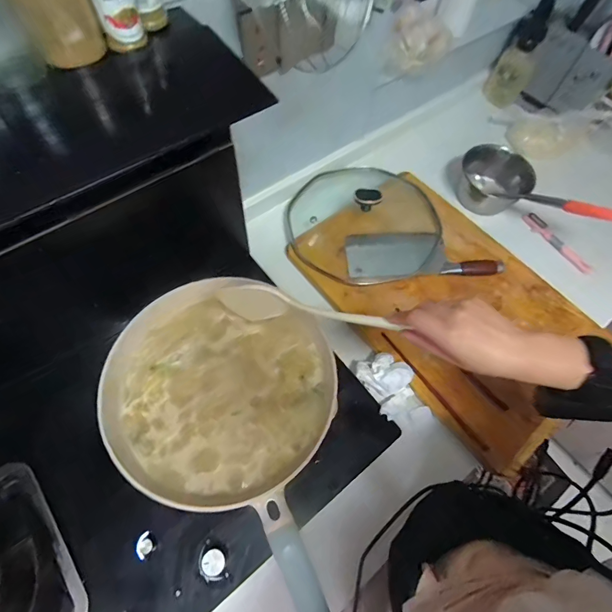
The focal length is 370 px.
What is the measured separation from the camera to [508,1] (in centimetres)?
79.2

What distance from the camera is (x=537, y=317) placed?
69.8cm

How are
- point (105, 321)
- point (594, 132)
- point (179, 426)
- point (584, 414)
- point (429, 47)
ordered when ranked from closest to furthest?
point (584, 414), point (179, 426), point (105, 321), point (429, 47), point (594, 132)

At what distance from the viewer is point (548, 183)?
0.933m

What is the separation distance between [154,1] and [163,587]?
2.306 feet

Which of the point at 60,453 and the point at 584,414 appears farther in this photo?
the point at 60,453

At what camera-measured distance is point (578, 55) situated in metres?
0.744

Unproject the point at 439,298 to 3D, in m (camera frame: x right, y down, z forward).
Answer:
(0.260, -0.015, 0.712)

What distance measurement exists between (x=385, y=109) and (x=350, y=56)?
0.130m

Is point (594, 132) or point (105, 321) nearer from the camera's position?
point (105, 321)

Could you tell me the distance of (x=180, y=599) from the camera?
1.604ft

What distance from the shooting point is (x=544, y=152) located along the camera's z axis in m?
0.873

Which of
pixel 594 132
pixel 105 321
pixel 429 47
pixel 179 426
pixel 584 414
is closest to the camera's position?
pixel 584 414

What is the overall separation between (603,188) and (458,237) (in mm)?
457

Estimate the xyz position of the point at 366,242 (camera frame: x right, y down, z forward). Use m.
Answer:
(0.120, -0.125, 0.726)

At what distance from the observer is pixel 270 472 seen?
47.3cm

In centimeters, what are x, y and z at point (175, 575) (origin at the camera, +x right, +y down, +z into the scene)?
(-17.8, 36.9, 50.1)

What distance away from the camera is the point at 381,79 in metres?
0.767

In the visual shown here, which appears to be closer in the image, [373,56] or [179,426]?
[179,426]

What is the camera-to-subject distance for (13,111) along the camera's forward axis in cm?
37.6

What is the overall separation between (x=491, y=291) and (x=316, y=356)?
1.297ft

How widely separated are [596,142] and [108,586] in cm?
125.1

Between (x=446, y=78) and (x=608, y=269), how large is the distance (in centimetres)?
61.6
